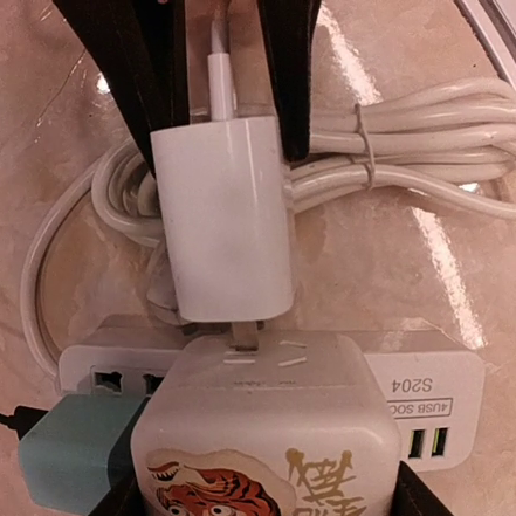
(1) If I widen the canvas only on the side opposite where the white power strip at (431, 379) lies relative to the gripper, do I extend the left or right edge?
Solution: left
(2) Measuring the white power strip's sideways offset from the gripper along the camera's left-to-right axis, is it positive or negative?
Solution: positive
